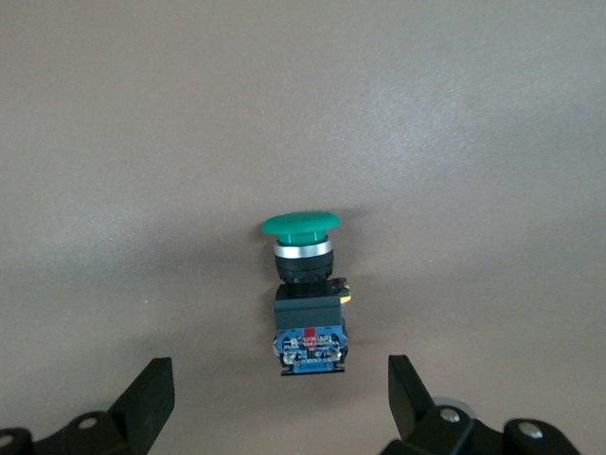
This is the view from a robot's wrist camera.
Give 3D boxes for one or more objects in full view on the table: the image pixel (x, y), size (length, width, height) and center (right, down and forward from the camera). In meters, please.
1. green push button switch: [293, 228]; [0.036, 0.015, 0.029]; [0.000, 0.000, 0.186] m

